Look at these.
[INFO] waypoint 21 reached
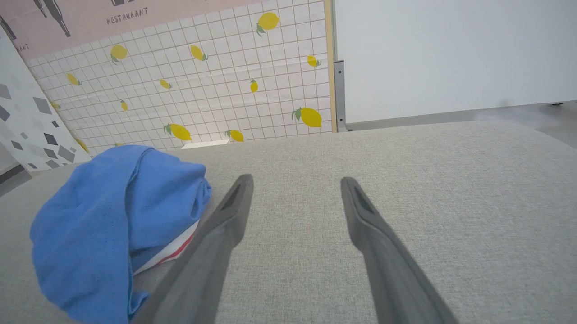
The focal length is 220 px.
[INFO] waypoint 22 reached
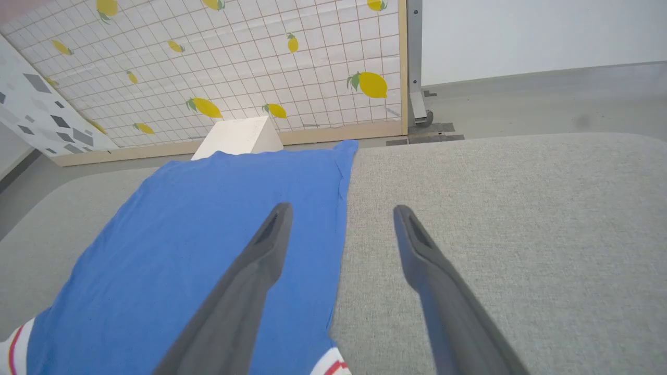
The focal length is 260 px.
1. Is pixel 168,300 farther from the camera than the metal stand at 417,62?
no
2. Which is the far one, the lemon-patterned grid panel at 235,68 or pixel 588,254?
the lemon-patterned grid panel at 235,68
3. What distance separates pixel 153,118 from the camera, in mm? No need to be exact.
~984 millimetres
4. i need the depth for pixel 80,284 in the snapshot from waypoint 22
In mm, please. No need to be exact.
~300 millimetres
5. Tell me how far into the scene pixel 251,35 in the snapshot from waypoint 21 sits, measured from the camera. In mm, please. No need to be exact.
~764 millimetres
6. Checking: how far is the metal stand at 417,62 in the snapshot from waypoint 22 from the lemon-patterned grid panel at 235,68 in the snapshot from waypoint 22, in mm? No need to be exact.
~591 millimetres
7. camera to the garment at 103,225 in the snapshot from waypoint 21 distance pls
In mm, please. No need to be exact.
~178 millimetres
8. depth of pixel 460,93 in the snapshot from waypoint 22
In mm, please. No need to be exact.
~949 millimetres
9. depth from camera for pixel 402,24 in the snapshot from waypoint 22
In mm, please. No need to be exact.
~639 millimetres
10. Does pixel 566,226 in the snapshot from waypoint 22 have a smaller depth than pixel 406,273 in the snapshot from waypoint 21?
no
